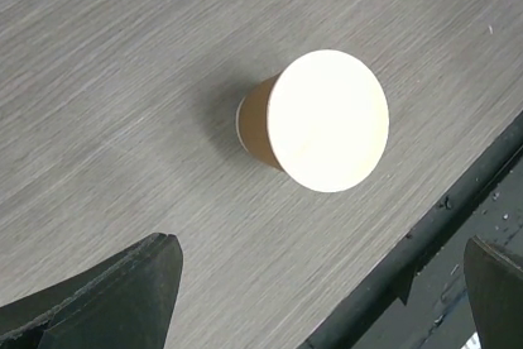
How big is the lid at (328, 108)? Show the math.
Real size ≈ 8.7 cm
Endpoints: (328, 51), (328, 191)
Apparent size = 191 − 51 = 140 px
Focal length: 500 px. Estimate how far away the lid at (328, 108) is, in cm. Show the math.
Distance = focal length × real size ÷ apparent size = 500 × 8.7 ÷ 140 = 31.1 cm
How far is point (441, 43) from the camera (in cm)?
47.3
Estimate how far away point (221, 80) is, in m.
0.367
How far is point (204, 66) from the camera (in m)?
0.360
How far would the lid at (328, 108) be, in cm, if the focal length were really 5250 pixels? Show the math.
Distance = focal length × real size ÷ apparent size = 5250 × 8.7 ÷ 140 = 326.2 cm
